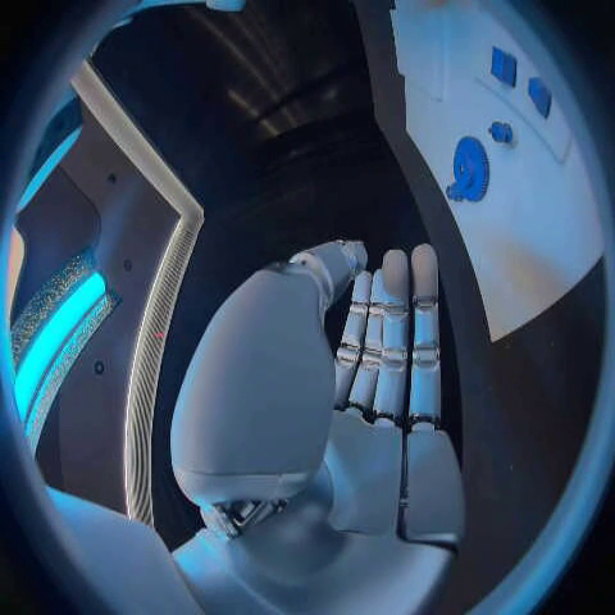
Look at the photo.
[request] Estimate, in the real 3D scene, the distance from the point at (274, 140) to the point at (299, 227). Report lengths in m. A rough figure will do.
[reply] 0.75 m
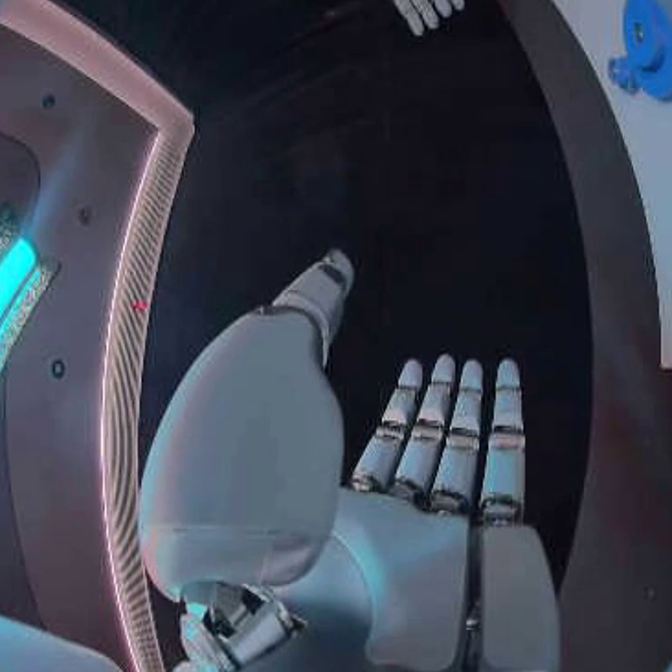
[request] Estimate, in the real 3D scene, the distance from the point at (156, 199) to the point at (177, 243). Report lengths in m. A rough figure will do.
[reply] 0.37 m
